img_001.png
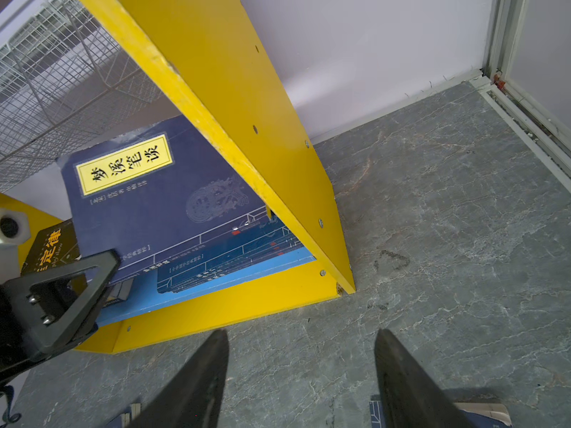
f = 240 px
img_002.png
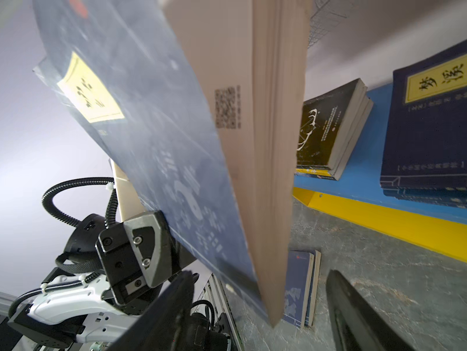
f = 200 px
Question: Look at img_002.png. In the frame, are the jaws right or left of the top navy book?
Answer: left

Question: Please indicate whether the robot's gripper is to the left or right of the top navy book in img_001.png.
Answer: right

